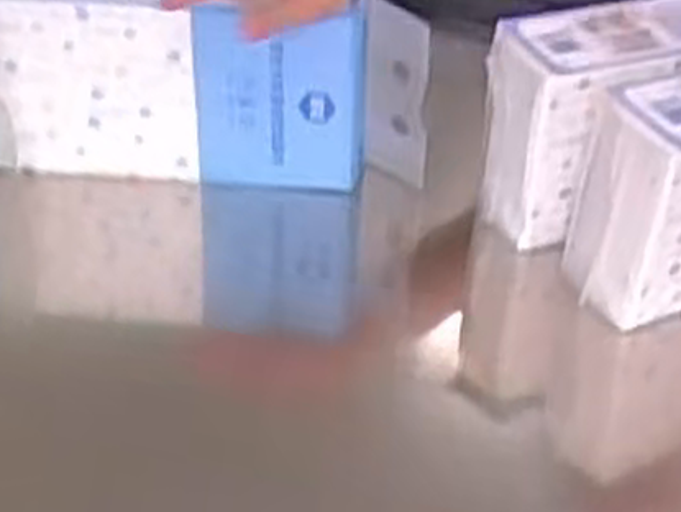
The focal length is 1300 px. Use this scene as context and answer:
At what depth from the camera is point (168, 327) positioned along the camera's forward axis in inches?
44.10

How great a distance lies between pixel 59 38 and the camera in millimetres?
942

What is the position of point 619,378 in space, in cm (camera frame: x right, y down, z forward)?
(21.0, 9.2, 97.7)

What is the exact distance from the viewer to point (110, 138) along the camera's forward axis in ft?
3.26

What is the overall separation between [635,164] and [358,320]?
338mm

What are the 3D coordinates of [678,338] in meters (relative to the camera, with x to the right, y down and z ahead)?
(0.256, 0.063, 0.977)

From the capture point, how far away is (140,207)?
103.7 cm

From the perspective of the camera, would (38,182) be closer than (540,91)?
No

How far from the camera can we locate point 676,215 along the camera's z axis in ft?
2.90

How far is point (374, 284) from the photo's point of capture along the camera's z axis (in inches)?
44.03

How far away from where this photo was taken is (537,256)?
102.1 cm

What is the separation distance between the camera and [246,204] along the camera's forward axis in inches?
41.11

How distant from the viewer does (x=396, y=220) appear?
1.08 metres

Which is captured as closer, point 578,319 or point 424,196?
point 578,319

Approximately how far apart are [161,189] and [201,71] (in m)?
0.12

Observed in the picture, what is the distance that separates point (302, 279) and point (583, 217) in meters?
0.28

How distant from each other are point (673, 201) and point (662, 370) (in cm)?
17.4

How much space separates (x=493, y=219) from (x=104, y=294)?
1.079ft

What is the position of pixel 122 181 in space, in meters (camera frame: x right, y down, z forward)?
(-0.168, -0.058, 1.015)

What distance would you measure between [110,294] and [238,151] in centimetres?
18.0

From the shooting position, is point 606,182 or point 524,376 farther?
point 524,376
